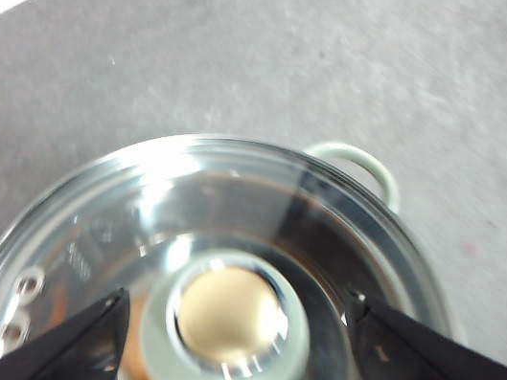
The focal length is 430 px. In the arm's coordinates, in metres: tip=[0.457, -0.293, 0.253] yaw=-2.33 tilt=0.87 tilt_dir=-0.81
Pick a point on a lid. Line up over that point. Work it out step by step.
Lid: at (235, 323)
Where the gripper would land: (232, 328)
Gap right in the picture ≈ 0.001 m
Gap up in the picture ≈ 0.002 m
Picture right, in the arm's axes = (cos(yaw), sin(yaw)) = (cos(-2.33), sin(-2.33)) = (-0.688, -0.725)
Picture up, in the arm's axes = (-sin(yaw), cos(yaw)) = (0.725, -0.688)
Move = gap right × picture right + gap up × picture up = 0.001 × (-0.688, -0.725) + 0.002 × (0.725, -0.688) = (0.001, -0.002) m
New position = tip + move = (0.457, -0.293) + (0.001, -0.002) = (0.458, -0.295) m
Distance to move = √(0.001² + (-0.002)²) = 0.002 m
Lined up before the move (within 0.02 m)? 0.002 < 0.02, so yes
